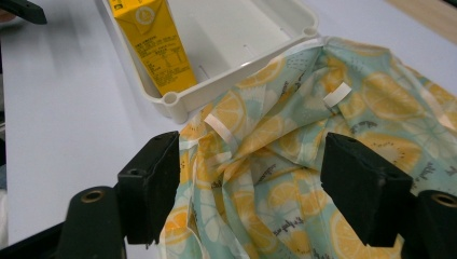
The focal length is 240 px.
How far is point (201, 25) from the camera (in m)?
0.328
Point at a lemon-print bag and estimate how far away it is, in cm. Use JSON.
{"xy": [254, 210], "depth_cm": 16.1}
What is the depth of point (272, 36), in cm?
30.0
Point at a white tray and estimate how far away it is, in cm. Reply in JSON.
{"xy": [237, 32], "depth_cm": 31.1}
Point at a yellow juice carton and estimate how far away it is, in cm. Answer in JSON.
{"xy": [143, 18], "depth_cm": 18.5}
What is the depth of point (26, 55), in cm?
34.3
